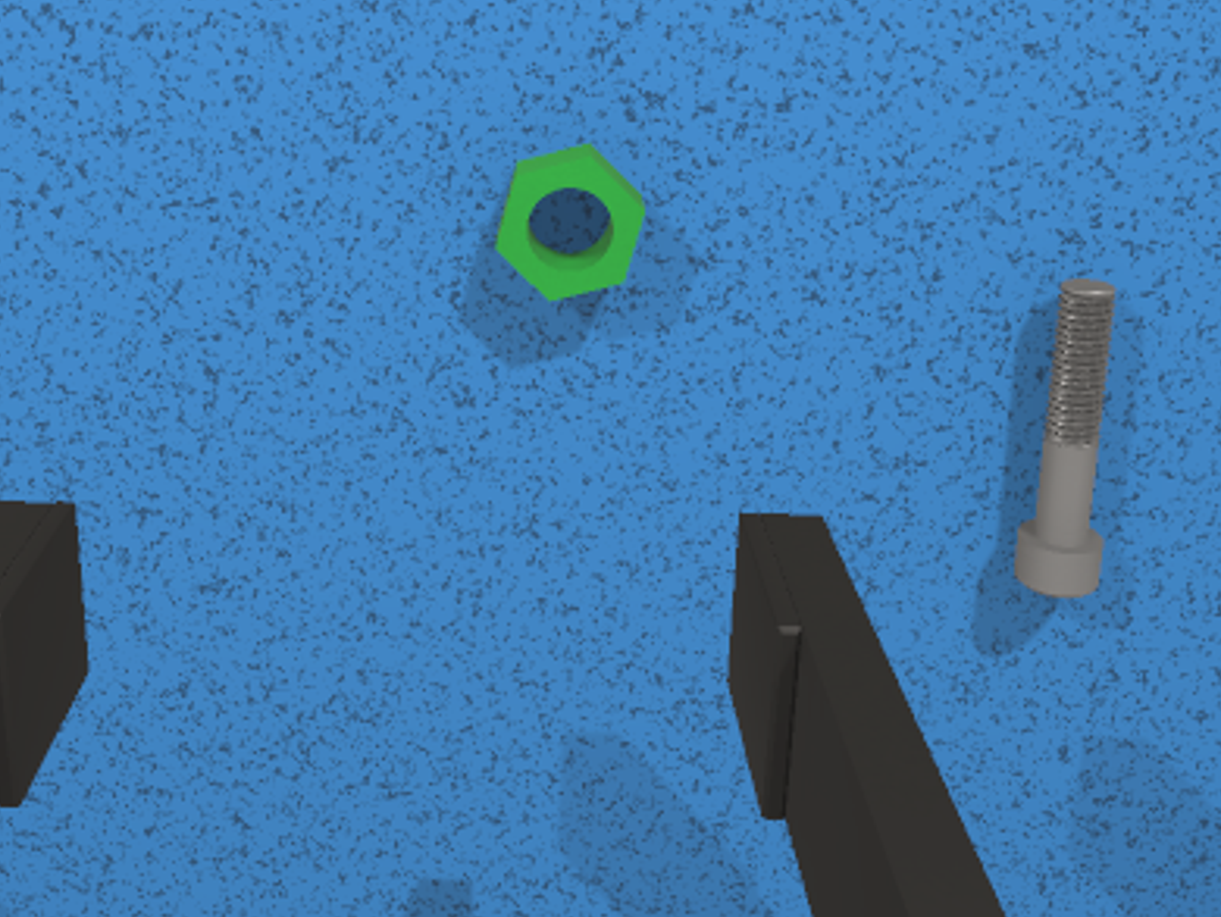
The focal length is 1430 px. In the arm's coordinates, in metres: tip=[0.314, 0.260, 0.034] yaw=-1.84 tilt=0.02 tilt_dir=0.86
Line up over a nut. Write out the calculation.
Nut: at (587, 261)
Spot straight below the gripper: (449, 373)
Offset right in the image: about 0.020 m
Offset up in the image: about 0.020 m
Image right, in the arm's axes = (cos(yaw), sin(yaw)) = (cos(-1.84), sin(-1.84)) = (-0.266, -0.964)
Image up, in the arm's axes = (-sin(yaw), cos(yaw)) = (0.964, -0.266)
Move = offset right * image right + offset up * image up = 0.020 * (-0.266, -0.964) + 0.020 * (0.964, -0.266) = (0.014, -0.025) m
New position = tip + move = (0.314, 0.260) + (0.014, -0.025) = (0.328, 0.235) m
Length of the move = sqrt(0.014^2 + (-0.025)^2) = 0.029 m
Lined up to begin with (within 0.02 m)? 0.029 >= 0.02, so no
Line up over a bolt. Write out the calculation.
Bolt: at (1069, 449)
Spot straight below the gripper: (449, 373)
Offset right in the image: about 0.093 m
Offset up in the image: about -0.006 m
Image right, in the arm's axes = (cos(yaw), sin(yaw)) = (cos(-1.84), sin(-1.84)) = (-0.266, -0.964)
Image up, in the arm's axes = (-sin(yaw), cos(yaw)) = (0.964, -0.266)
Move = offset right * image right + offset up * image up = 0.093 * (-0.266, -0.964) + (-0.006) * (0.964, -0.266) = (-0.031, -0.088) m
New position = tip + move = (0.314, 0.260) + (-0.031, -0.088) = (0.283, 0.172) m
Length of the move = sqrt((-0.031)^2 + (-0.088)^2) = 0.093 m
Lined up to begin with (within 0.02 m)? 0.093 >= 0.02, so no
